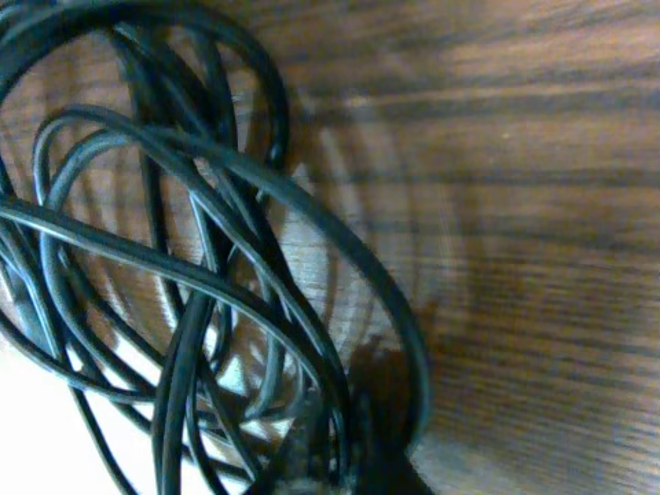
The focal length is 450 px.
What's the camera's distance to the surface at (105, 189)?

~12.7 centimetres

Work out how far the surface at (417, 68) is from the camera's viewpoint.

~7.2 centimetres

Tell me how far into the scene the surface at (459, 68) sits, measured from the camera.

~6.8 centimetres

